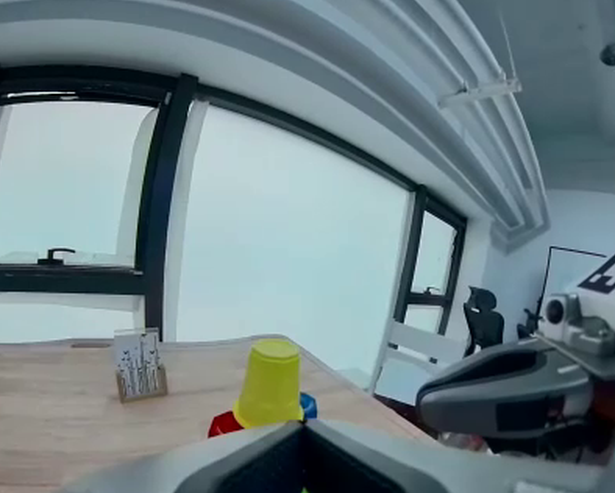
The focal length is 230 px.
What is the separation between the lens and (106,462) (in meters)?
0.18

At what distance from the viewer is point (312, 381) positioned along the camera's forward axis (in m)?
0.55

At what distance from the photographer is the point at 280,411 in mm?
176

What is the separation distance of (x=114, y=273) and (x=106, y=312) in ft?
0.59

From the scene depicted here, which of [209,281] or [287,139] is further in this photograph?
[287,139]

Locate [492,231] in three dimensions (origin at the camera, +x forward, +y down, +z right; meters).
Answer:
(2.082, -0.228, 1.842)

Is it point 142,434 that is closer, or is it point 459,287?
point 142,434

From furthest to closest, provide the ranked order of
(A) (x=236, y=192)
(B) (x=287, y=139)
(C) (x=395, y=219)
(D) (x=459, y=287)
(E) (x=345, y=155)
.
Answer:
(D) (x=459, y=287), (C) (x=395, y=219), (E) (x=345, y=155), (B) (x=287, y=139), (A) (x=236, y=192)

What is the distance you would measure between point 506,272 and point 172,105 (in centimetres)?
351.8

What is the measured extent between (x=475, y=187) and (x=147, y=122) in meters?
2.21

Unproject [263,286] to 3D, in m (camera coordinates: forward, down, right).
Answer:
(1.194, 0.203, -0.231)

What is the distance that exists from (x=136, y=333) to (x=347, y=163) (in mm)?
1407

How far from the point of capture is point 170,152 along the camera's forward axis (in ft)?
2.81

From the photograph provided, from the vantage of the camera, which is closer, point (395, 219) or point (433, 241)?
point (395, 219)

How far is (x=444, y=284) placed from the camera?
7.153 feet

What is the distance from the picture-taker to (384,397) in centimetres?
64.0

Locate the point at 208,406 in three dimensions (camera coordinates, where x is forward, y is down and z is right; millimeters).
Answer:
(375, 314, -201)

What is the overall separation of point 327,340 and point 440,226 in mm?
1496

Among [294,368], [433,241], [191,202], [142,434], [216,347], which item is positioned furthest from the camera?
[433,241]

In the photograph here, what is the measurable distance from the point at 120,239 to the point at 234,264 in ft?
1.72

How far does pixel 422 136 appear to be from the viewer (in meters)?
1.33

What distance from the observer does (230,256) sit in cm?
110.2

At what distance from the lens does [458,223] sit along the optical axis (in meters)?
2.15
